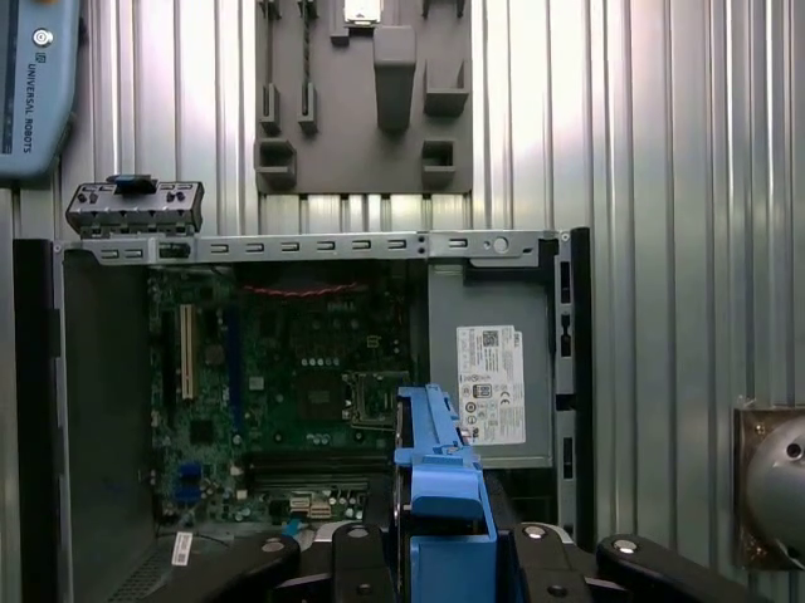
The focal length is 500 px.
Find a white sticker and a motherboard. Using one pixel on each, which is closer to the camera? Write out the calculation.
White sticker: at (491, 351), depth ≈ 32.5 cm
Motherboard: at (281, 364), depth ≈ 46.4 cm
Depths: 32.5 < 46.4
Answer: white sticker
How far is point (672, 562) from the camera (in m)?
0.100
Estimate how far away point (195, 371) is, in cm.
45.8
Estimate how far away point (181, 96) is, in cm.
48.1
